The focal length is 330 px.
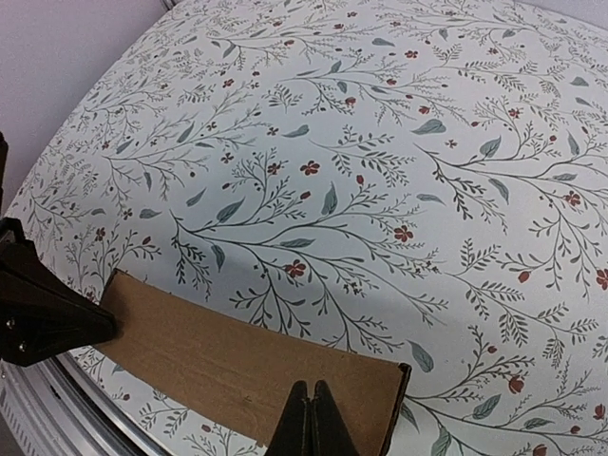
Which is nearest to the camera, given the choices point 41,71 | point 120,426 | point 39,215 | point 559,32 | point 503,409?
point 503,409

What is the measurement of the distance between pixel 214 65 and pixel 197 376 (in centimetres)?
43.1

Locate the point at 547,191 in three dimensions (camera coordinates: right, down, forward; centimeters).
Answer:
(21.0, -3.0, 22.5)

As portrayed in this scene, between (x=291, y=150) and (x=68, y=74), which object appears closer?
(x=291, y=150)

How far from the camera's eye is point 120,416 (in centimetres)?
23.0

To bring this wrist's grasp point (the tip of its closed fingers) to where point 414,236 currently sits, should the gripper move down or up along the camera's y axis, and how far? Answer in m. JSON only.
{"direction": "up", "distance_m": 0.045}

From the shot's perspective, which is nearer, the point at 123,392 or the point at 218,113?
the point at 123,392

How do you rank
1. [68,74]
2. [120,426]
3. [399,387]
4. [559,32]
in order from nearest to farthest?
1. [399,387]
2. [120,426]
3. [559,32]
4. [68,74]

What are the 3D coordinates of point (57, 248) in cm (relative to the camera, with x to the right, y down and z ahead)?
(-32.9, 2.9, 34.3)

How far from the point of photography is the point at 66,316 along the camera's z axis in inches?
5.38

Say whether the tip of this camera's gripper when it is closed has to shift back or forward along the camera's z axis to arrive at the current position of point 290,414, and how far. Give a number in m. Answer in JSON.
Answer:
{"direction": "back", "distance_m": 0.021}

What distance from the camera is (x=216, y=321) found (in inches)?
5.93

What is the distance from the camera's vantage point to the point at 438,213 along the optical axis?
24.4cm

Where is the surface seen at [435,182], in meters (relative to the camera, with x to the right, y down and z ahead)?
(0.109, -0.036, 0.256)

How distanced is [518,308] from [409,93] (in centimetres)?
23.2

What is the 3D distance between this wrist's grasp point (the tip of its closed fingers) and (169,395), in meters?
0.09

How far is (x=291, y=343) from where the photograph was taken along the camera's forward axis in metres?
0.14

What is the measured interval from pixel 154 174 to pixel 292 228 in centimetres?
19.2

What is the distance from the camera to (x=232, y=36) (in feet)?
1.50

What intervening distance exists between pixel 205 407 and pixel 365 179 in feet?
0.70

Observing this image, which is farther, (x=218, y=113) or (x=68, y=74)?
(x=68, y=74)

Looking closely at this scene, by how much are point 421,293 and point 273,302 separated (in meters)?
0.11

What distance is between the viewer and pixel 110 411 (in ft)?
0.77

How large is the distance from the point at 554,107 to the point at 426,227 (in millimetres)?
214

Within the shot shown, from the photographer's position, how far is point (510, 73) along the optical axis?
29.2 cm

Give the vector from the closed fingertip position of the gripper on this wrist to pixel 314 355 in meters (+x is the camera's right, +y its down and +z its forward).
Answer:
(0.003, 0.003, 0.039)

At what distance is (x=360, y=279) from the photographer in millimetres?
236
